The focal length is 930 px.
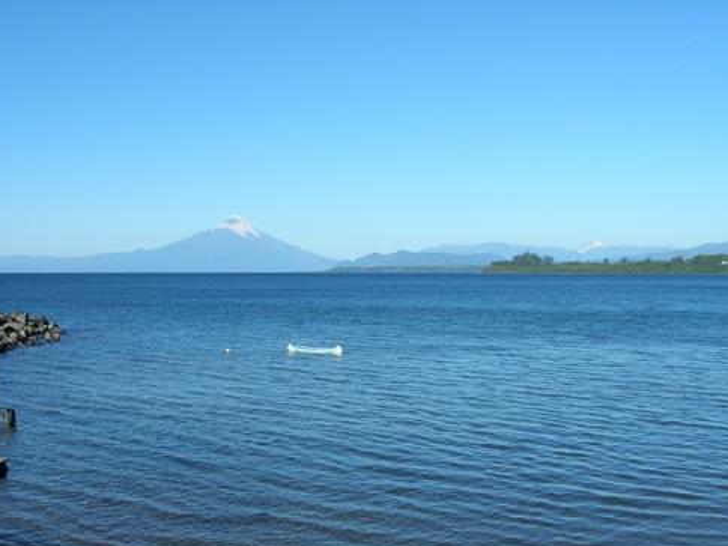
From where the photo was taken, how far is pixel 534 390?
114 ft

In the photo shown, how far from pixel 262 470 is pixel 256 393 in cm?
1338

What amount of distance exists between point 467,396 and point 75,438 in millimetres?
13872

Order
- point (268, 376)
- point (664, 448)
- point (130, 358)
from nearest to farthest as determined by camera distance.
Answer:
1. point (664, 448)
2. point (268, 376)
3. point (130, 358)

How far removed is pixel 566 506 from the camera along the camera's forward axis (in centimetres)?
1779

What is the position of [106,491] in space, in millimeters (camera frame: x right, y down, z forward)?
(-5336, 4515, 19207)

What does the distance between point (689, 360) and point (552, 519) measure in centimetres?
3261

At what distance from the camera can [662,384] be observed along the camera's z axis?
3711cm

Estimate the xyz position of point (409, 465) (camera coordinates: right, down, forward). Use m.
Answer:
(1.06, 4.46, 21.44)

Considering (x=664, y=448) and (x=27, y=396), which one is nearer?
(x=664, y=448)

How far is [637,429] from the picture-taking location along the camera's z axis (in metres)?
26.4

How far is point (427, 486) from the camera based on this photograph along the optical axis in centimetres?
1941

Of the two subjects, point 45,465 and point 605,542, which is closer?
point 605,542

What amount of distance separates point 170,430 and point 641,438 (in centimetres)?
1303

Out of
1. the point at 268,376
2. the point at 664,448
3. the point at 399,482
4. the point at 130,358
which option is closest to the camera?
the point at 399,482

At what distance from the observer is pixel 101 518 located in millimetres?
17200

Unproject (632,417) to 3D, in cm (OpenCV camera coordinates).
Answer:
(828, 446, 2855)

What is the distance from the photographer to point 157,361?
45.5 meters

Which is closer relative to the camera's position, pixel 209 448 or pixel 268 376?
pixel 209 448

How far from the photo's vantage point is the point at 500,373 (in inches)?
1585

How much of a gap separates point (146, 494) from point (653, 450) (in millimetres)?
12460

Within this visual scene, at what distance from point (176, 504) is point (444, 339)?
4256 cm

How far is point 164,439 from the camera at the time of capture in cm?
2490
